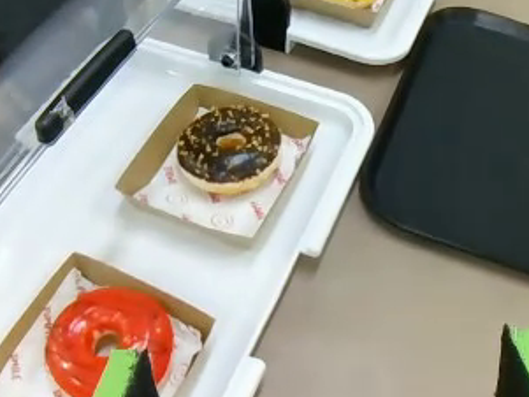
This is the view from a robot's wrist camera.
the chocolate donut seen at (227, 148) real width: 8.8 cm
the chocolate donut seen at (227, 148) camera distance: 55.5 cm
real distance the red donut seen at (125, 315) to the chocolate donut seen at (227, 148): 18.0 cm
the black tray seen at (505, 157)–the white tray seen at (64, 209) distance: 41.5 cm
